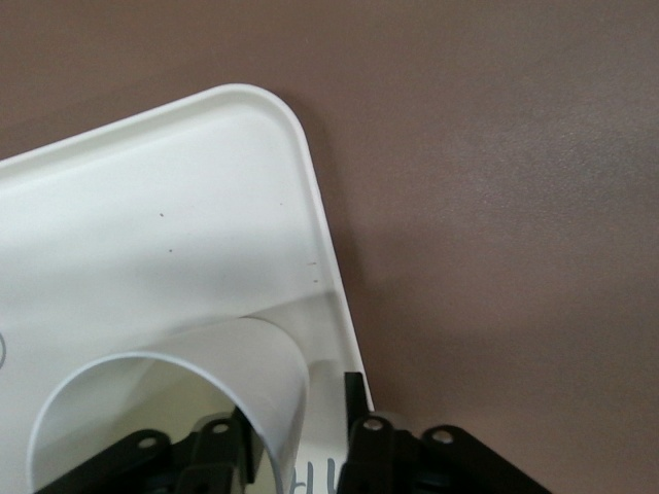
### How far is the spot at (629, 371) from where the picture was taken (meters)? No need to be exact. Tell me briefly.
Its depth is about 0.17 metres.

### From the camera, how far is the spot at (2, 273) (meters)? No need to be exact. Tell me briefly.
Maybe 0.21 metres.

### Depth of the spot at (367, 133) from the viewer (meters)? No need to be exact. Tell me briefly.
0.18 metres from the camera.

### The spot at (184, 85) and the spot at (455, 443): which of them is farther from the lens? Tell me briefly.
The spot at (184, 85) lies farther out.

